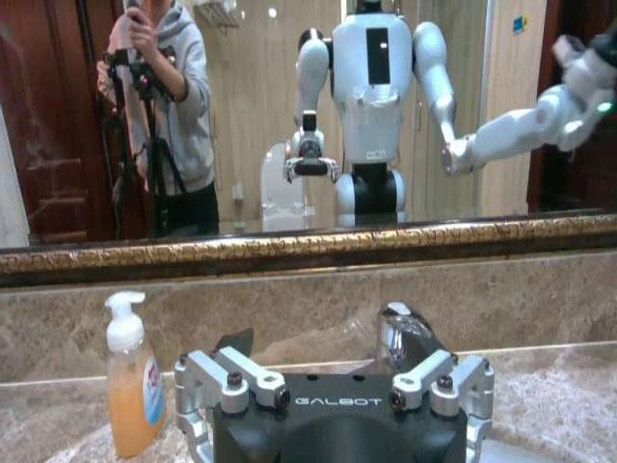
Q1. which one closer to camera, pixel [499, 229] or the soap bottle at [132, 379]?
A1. soap bottle at [132, 379]

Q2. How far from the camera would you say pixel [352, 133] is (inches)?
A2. 38

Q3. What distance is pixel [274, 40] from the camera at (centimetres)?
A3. 240

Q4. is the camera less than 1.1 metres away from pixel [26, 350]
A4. Yep

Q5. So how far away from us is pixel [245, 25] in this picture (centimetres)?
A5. 238

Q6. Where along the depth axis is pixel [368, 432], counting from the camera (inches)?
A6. 4

